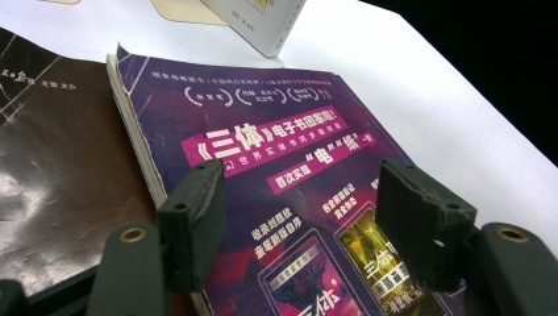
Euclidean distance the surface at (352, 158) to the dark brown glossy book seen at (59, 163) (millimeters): 159
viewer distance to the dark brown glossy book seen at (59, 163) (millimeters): 121
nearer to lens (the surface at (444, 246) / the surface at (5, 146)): surface at (444, 246)
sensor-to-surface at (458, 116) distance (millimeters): 400
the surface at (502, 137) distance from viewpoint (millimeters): 427
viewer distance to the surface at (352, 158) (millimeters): 191
